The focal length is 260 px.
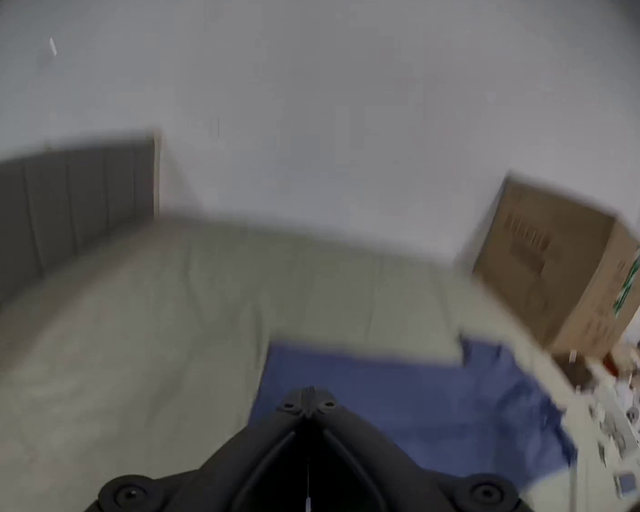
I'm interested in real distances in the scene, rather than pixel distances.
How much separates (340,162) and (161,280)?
0.76 meters

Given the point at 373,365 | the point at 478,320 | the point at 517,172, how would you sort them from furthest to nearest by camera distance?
the point at 517,172
the point at 478,320
the point at 373,365

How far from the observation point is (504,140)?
0.89 meters

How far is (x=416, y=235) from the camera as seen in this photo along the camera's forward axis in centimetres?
109.1

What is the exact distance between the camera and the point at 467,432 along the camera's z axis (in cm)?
31.9

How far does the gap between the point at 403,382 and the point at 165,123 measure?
1248mm

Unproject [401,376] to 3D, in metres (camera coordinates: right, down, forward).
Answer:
(0.150, 0.216, 0.423)

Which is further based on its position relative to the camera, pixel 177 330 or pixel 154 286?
pixel 154 286

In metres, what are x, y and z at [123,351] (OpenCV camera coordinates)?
(-0.335, 0.155, 0.338)

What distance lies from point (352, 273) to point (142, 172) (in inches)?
35.35

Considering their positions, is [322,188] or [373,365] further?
[322,188]

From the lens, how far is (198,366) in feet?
1.18

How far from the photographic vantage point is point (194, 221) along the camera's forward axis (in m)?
0.98

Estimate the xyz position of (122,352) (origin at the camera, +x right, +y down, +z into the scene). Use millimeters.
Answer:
(-334, 156, 334)

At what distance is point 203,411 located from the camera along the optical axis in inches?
11.36

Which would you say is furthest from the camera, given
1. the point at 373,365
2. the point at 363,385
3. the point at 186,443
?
the point at 373,365

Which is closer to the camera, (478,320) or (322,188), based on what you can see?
(478,320)

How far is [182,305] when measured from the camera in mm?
489

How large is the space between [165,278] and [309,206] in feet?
2.12

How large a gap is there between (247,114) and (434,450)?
45.10 inches

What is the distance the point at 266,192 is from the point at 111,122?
880 millimetres

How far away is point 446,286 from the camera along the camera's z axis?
83.9 cm

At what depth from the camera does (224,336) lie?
0.43 m
